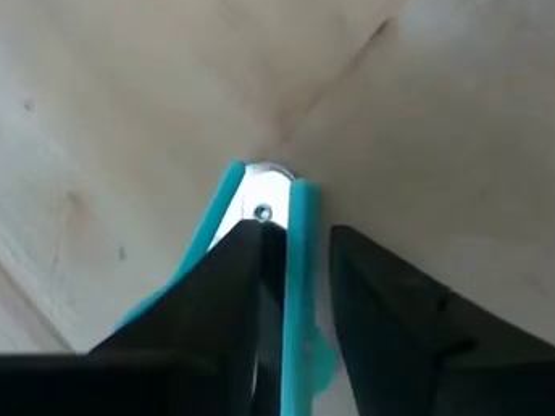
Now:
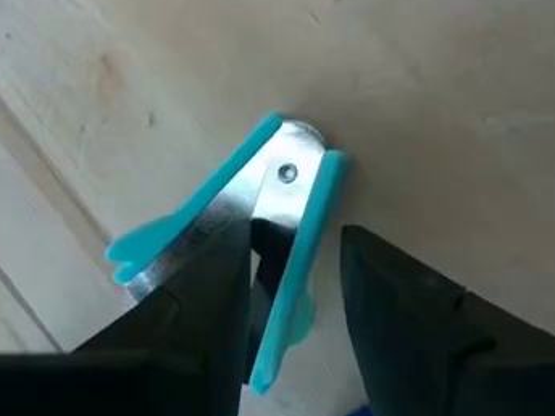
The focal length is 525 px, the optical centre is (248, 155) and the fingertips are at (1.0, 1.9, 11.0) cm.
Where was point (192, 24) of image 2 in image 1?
[153, 162]
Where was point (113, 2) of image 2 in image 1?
[77, 144]
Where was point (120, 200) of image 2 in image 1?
[95, 331]
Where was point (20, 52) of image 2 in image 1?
out of view
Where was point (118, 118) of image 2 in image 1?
[89, 252]
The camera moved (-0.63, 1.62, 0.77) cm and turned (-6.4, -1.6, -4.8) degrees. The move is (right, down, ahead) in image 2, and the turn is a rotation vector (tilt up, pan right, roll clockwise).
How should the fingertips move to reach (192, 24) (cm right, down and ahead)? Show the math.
In image 1: (153, 162)
Lens distortion: small
With the camera's turn undone = (153, 162) rotated by (6.4, 1.6, 4.8) degrees = (170, 96)
Shift in y = 96 − 24 = 72 px
Pixels from centre = 96 − 155 = -59 px
Depth = (focal length × move down − pixels from centre × move ahead) / shift = (525 × 1.62 − (-59) × 0.77) / 72 = (850.5 − (-45.43)) / 72 = 895.93 / 72 = 12.4 cm
Right of the camera = (x − centre x) × depth / focal length = (192 − 248) × 12.4 / 525 = -1.3 cm
Down from the camera = (y − centre y) × depth / focal length = (24 − 155) × 12.4 / 525 = -3.1 cm
Offset = (right, down, depth) − fingertips = (-1.3, -3.1, 12.4) − (1.0, 1.9, 11.0) = (-2.3, -5.0, 1.4) cm
Between the fingers? no
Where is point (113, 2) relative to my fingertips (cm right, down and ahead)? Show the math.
In image 1: (77, 144)
Lens distortion: small
With the camera's turn undone = (77, 144) rotated by (6.4, 1.6, 4.8) degrees = (95, 72)
Shift in y = 72 − 2 = 70 px
Pixels from centre = 72 − 155 = -83 px
Depth = (focal length × move down − pixels from centre × move ahead) / shift = (525 × 1.62 − (-83) × 0.77) / 70 = (850.5 − (-63.91)) / 70 = 914.41 / 70 = 13.1 cm
Right of the camera = (x − centre x) × depth / focal length = (113 − 248) × 13.1 / 525 = -3.4 cm
Down from the camera = (y − centre y) × depth / focal length = (2 − 155) × 13.1 / 525 = -3.8 cm
Offset = (right, down, depth) − fingertips = (-3.4, -3.8, 13.1) − (1.0, 1.9, 11.0) = (-4.4, -5.7, 2.1) cm
Between the fingers? no
